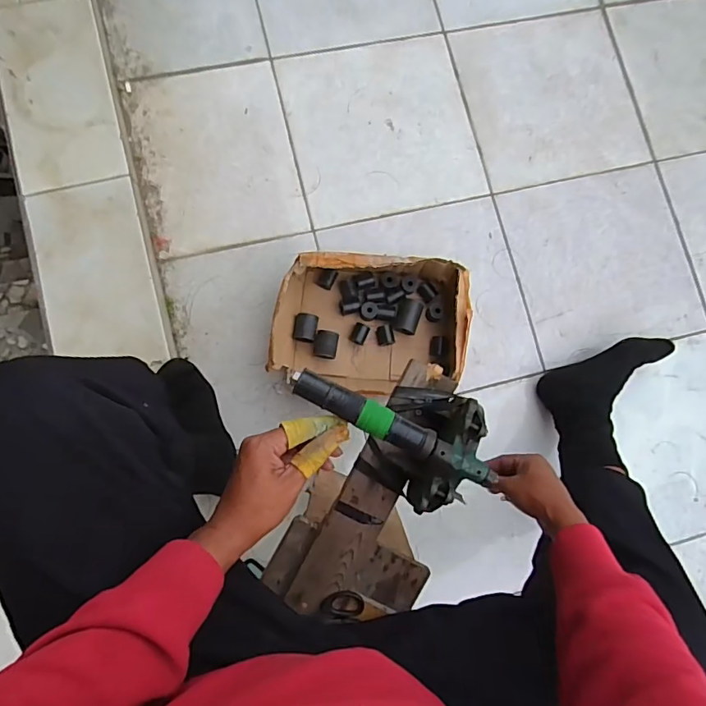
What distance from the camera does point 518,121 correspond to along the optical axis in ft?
3.634

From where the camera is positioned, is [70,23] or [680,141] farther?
[680,141]

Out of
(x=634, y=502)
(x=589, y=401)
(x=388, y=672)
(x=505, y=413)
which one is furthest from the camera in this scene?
(x=505, y=413)

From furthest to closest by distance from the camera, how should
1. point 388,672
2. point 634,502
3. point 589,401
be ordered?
point 589,401 → point 634,502 → point 388,672

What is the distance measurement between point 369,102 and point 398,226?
0.294 metres

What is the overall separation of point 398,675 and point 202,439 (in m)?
0.567

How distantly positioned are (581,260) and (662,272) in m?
0.180

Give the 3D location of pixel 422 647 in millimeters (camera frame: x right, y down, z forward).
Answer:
(84, 356, 592)

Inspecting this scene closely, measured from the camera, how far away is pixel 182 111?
41.12 inches

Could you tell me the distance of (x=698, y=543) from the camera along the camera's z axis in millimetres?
1020

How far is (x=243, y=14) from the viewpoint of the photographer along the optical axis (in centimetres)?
107.9

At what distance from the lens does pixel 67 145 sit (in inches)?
37.07

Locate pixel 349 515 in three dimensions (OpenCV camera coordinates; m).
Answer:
(-0.005, 0.202, 0.609)

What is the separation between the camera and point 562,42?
1145 millimetres

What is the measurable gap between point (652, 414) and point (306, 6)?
117.5 cm

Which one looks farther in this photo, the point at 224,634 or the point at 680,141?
the point at 680,141

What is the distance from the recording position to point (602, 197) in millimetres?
1105

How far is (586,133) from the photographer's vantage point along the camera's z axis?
1.110 m

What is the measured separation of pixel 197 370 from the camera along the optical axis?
916 mm

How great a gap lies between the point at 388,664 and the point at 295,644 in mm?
98

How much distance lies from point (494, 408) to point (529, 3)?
95.3 centimetres

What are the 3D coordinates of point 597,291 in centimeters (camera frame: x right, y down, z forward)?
(53.9, -13.5, 107.9)

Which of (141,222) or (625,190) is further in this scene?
(625,190)
